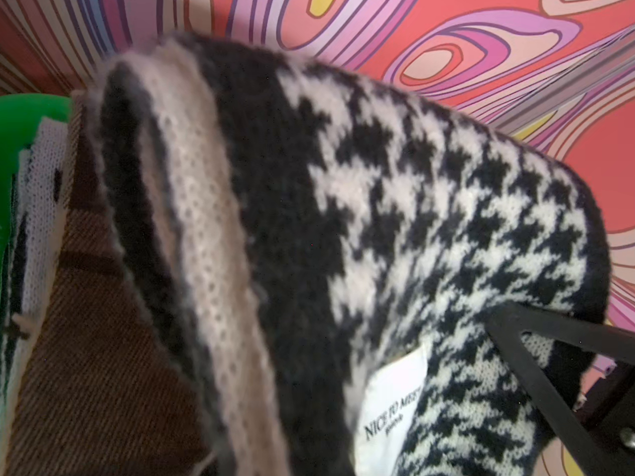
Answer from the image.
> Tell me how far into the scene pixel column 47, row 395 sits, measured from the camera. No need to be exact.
14 centimetres
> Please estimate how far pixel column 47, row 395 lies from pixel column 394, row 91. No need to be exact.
18 centimetres
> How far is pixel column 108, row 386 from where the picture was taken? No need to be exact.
16 centimetres
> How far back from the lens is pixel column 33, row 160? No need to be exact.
19 centimetres
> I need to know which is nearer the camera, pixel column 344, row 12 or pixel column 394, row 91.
pixel column 394, row 91
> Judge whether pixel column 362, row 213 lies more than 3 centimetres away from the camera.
yep
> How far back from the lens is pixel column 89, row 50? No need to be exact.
29 centimetres
